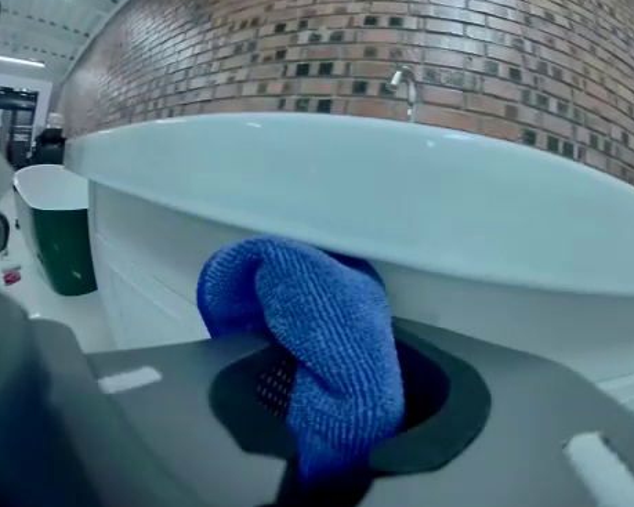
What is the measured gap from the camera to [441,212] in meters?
0.059

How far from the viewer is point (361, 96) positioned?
0.446 meters

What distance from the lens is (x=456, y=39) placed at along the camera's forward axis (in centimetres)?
29.2

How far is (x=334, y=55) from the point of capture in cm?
43.4

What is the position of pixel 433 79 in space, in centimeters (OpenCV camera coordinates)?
(28.6, -44.0, 36.1)

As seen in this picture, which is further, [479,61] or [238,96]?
[238,96]

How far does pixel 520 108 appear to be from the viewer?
0.291m

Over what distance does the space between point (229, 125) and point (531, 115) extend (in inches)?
26.69

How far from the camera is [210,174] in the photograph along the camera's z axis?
89 millimetres

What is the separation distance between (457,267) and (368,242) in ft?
0.108

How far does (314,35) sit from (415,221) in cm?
74.9

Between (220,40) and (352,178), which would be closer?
(352,178)

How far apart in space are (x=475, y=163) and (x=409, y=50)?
61.9cm

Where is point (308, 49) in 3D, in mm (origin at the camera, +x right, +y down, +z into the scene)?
(-53, -610, 453)

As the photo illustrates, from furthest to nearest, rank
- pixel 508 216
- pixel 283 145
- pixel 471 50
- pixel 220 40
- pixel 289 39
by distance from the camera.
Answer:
pixel 220 40 → pixel 289 39 → pixel 471 50 → pixel 283 145 → pixel 508 216

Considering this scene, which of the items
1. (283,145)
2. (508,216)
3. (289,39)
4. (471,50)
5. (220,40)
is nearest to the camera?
(508,216)

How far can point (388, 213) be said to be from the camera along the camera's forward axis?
66 millimetres

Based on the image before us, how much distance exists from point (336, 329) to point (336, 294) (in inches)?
0.43

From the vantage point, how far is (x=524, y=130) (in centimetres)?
30.6

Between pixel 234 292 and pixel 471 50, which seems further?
pixel 471 50

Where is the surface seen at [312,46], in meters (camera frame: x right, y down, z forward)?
(-0.041, -0.616, 0.446)

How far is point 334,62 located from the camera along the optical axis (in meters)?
0.441

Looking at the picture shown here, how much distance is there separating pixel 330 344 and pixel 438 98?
594 mm
